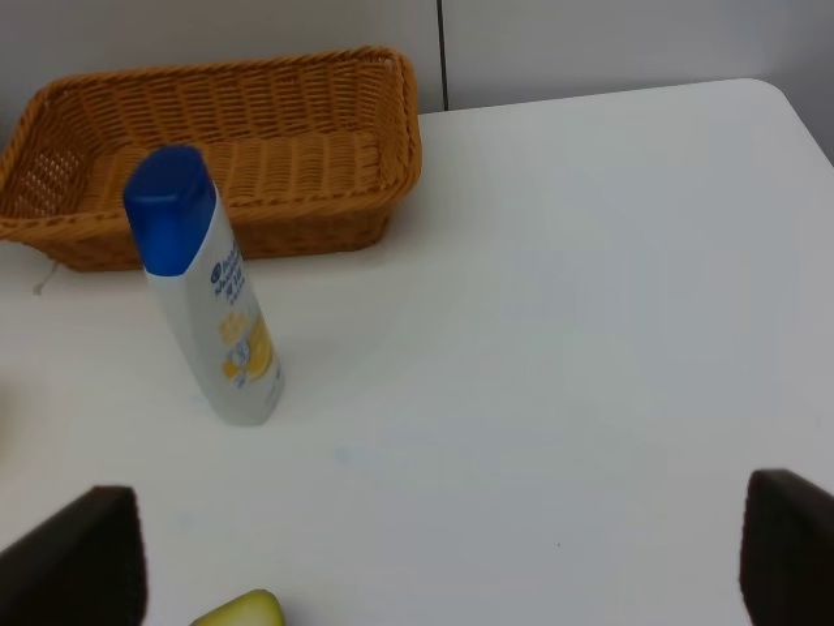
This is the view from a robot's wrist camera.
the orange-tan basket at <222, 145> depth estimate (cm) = 69
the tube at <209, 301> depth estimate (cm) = 39
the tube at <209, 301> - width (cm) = 4
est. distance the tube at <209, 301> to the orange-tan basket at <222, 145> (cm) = 33
